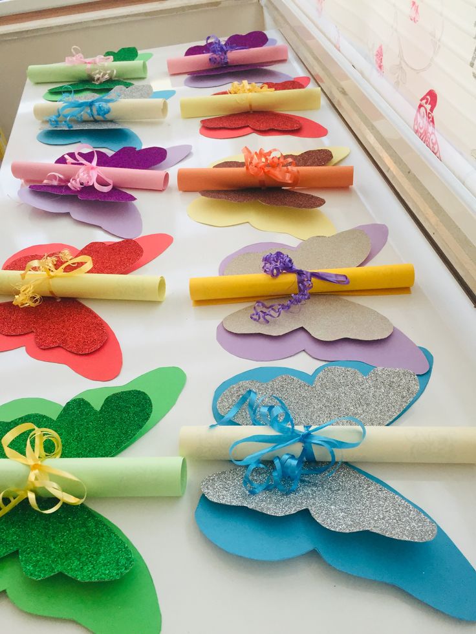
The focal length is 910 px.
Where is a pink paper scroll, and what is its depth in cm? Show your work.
Position in the image: (108, 172)
Edge pixels: (11, 169), (168, 180)
Span in the image = sqrt((168 - 11)^2 + (180 - 169)^2) = 157 px
True span: about 18.8 cm
Depth = focal length * true span / span in the image = 910 * 18.8 / 157 = 109.0 cm
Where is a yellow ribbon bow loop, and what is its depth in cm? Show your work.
Position in the image: (48, 274)
Edge pixels: (13, 300), (88, 255)
Span in the image = sqrt((88 - 13)^2 + (300 - 255)^2) = 87 px
True span: about 8.9 cm
Depth = focal length * true span / span in the image = 910 * 8.9 / 87 = 93.1 cm
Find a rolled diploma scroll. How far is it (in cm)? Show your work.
Position in the image: (290, 284)
Edge pixels: (191, 289), (414, 276)
Span in the image = sqrt((414 - 191)^2 + (289 - 276)^2) = 223 px
True span: about 22.1 cm
Depth = focal length * true span / span in the image = 910 * 22.1 / 223 = 90.2 cm
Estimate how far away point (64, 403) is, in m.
0.817
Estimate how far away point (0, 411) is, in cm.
81.1
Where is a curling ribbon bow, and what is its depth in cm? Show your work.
Position in the image: (282, 440)
Edge pixels: (211, 426), (357, 445)
Span in the image = sqrt((357 - 211)^2 + (445 - 426)^2) = 147 px
True span: about 12.0 cm
Depth = focal length * true span / span in the image = 910 * 12.0 / 147 = 74.3 cm
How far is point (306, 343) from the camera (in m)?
0.854
